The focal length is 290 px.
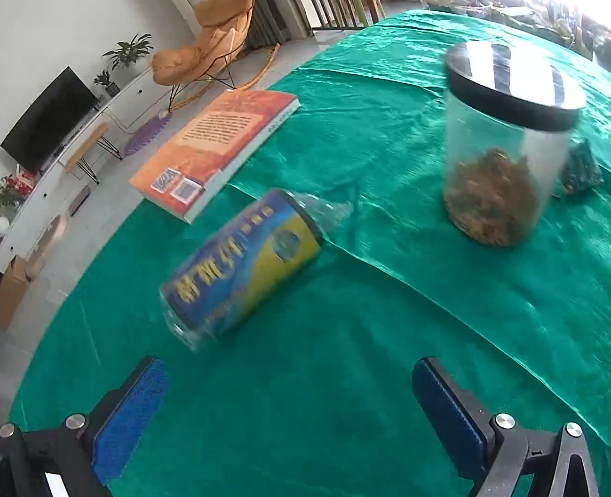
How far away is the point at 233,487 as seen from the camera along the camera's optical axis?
0.470 ft

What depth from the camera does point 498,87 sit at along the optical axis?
9.8cm

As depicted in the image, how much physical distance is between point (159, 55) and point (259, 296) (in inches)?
82.42

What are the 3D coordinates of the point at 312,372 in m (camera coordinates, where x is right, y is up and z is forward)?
(0.005, -0.080, 0.176)

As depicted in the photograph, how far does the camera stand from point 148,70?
1.832 meters

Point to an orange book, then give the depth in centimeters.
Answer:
(219, 149), 30.9 centimeters

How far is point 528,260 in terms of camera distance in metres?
0.164

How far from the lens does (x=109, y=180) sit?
68.16 inches

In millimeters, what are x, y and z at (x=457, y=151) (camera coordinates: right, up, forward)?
(94, 61, 155)

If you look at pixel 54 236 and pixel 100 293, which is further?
pixel 54 236

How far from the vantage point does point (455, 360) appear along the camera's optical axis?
0.497 feet

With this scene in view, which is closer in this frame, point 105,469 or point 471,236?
point 105,469

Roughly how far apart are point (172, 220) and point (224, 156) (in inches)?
3.66

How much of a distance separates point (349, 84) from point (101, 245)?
5.185ft

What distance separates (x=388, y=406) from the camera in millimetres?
150

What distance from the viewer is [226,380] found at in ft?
0.622

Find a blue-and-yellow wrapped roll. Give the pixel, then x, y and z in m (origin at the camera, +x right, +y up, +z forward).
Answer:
(242,272), at (-0.038, -0.014, 0.175)

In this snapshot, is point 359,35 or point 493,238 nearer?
point 493,238

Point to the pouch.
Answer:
(583, 173)

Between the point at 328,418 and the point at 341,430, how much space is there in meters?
0.012

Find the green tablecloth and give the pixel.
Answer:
[332, 422]
